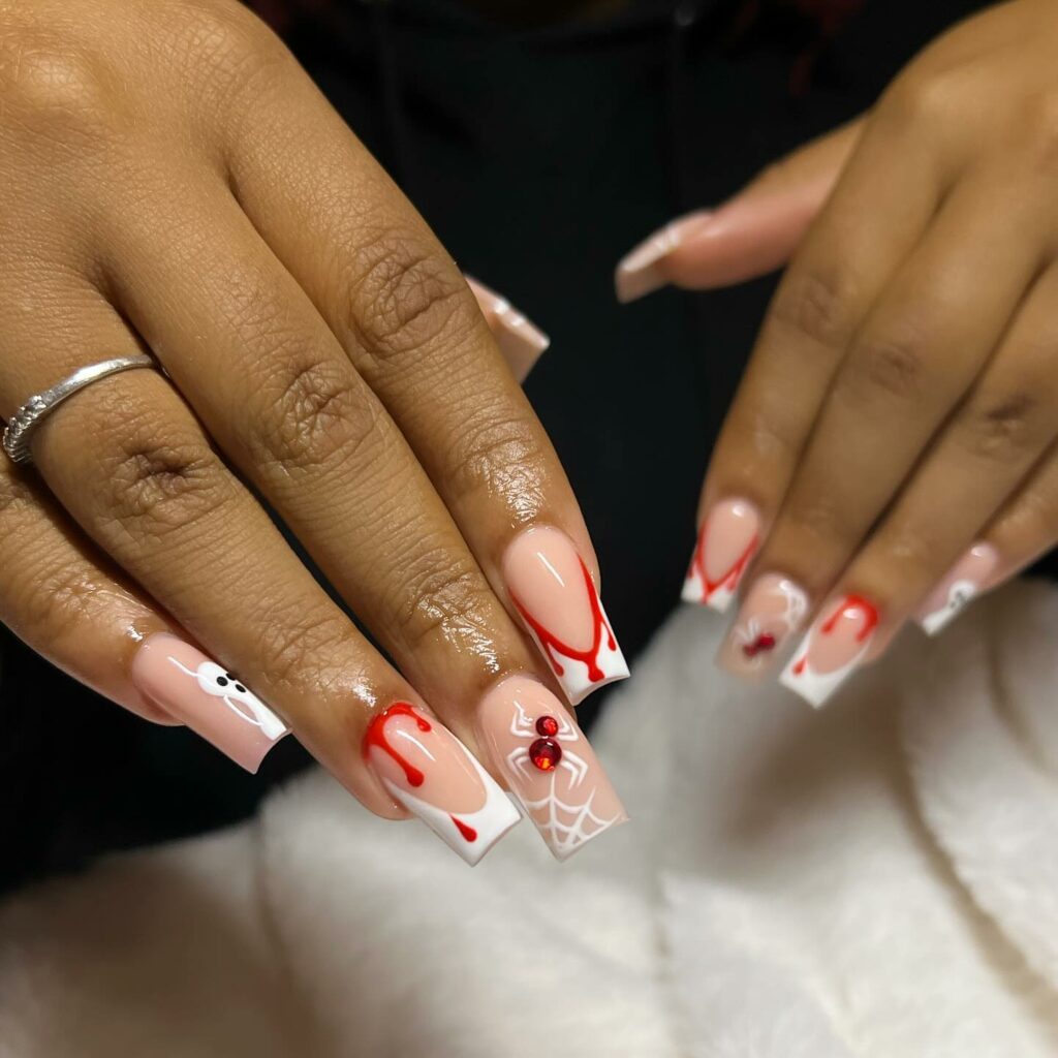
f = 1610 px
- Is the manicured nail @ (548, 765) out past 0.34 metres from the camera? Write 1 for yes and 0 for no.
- 0
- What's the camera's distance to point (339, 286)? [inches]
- 8.1 inches
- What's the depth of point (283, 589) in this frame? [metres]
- 0.196 metres
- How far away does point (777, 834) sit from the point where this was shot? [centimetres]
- 25.2 centimetres
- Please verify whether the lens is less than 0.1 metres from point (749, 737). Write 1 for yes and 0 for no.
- 0
